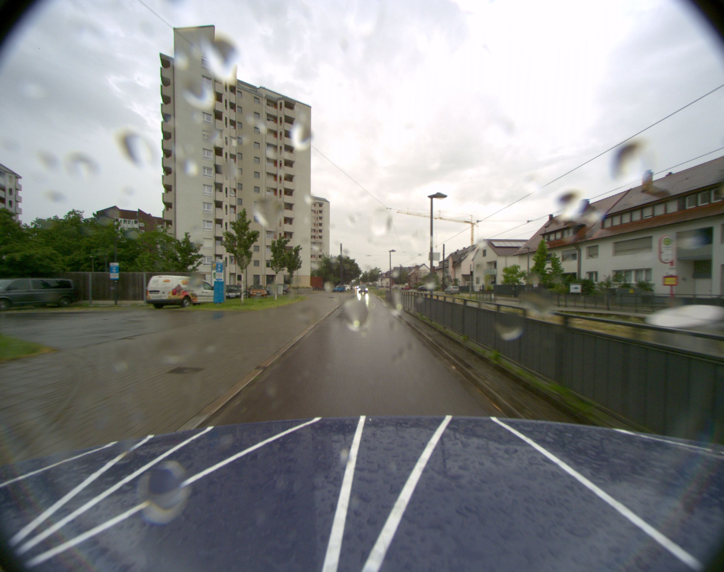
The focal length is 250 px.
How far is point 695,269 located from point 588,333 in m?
21.9

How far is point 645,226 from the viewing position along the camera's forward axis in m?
22.0

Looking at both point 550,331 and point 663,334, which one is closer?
point 663,334

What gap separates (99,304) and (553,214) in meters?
54.8

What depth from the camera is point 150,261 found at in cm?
3399

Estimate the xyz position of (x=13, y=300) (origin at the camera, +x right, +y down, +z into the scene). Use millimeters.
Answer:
(-20206, 657, 14667)

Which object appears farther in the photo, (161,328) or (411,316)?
(411,316)

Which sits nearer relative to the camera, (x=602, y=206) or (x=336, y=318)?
(x=336, y=318)

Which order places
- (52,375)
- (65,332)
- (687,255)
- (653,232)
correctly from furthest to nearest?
(653,232) → (687,255) → (65,332) → (52,375)

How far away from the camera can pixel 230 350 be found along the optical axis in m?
6.29

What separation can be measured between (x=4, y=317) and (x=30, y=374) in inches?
690

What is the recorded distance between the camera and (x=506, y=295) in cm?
3512

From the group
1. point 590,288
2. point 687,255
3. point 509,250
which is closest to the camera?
point 687,255

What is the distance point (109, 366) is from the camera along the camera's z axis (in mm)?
4940

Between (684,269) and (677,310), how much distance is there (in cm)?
1555

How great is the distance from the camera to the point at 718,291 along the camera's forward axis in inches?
696

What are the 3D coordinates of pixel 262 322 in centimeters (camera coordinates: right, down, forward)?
(-426, 141, 1080)

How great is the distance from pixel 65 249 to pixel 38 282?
38145 millimetres

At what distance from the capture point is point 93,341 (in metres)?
6.68

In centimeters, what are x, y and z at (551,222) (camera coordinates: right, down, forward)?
(2875, -1017, 3885)

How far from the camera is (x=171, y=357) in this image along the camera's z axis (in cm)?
564

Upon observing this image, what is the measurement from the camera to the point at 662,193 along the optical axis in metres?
23.5

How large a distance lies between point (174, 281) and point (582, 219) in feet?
139
